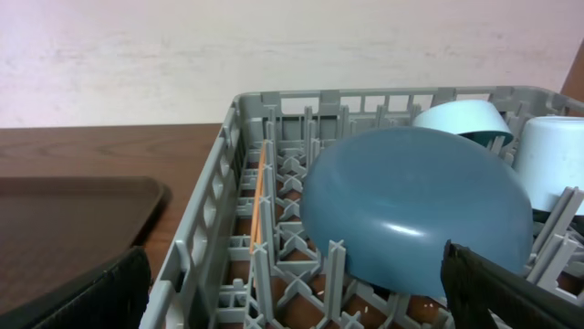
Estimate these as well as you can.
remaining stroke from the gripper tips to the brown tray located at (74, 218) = 23 cm.
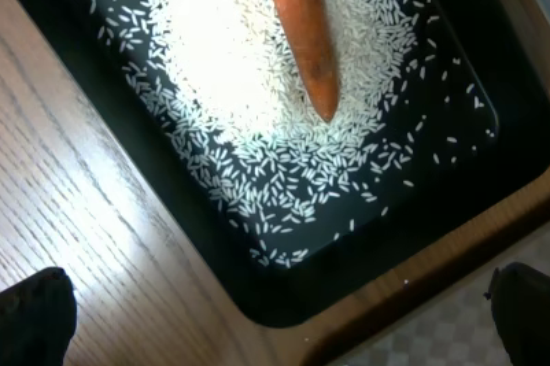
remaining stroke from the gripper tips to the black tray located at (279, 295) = 11 cm.
